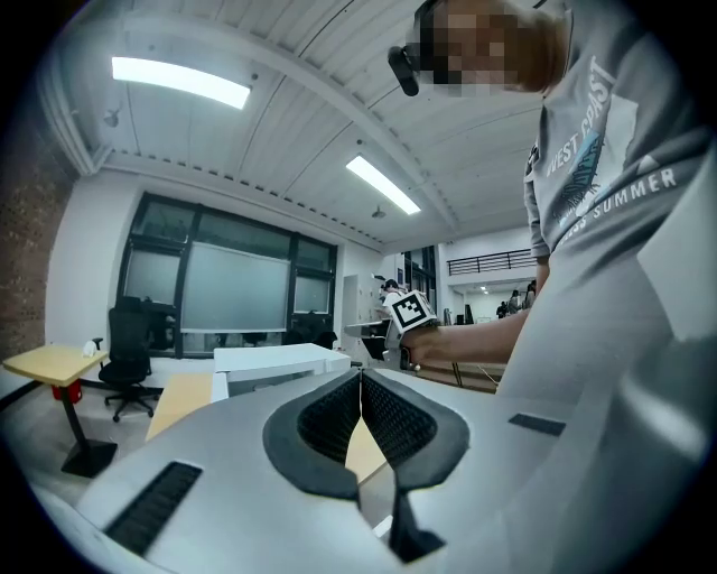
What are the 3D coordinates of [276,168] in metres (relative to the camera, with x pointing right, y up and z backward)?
(-1.094, 1.549, -1.797)

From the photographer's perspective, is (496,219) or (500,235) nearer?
(496,219)

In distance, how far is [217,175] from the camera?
65.16 inches

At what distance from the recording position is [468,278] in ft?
16.549

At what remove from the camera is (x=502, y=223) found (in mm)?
2410

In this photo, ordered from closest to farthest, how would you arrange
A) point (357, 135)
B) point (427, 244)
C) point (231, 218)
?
point (357, 135) → point (231, 218) → point (427, 244)

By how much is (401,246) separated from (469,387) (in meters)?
3.166

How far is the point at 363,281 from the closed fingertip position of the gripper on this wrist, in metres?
2.929

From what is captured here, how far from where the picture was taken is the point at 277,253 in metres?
2.748

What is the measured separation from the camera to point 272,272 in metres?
2.650

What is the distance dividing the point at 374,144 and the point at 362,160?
0.412 m

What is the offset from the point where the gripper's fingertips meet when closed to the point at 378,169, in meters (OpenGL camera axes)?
(0.165, 1.232, -1.374)

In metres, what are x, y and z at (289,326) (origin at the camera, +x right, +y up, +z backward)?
(-1.215, -0.663, -2.736)

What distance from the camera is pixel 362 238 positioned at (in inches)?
144.89

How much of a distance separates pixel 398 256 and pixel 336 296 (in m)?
2.381

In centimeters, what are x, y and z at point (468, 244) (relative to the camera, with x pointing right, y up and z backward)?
(364.4, 145.8, -507.0)

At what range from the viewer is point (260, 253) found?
2536mm

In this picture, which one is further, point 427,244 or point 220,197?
point 427,244

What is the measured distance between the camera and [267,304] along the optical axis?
2.533m

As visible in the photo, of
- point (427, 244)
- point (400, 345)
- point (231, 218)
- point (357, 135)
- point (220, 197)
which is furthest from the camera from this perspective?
point (427, 244)

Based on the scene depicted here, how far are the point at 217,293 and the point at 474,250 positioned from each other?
6.648 meters

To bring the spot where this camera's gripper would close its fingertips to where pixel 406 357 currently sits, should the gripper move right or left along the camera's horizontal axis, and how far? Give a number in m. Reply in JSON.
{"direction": "right", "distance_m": 0.080}

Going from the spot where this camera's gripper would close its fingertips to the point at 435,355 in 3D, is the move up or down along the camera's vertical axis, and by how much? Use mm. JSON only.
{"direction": "down", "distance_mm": 74}

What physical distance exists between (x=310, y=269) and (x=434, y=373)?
2957mm

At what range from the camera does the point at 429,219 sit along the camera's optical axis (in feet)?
9.714

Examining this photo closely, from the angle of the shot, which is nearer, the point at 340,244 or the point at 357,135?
the point at 357,135

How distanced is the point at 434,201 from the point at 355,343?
257.4 cm
